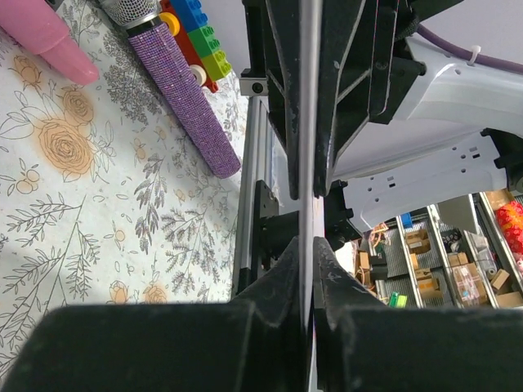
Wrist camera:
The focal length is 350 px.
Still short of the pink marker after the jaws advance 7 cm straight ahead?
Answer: yep
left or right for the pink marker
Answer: Left, judging by the image.
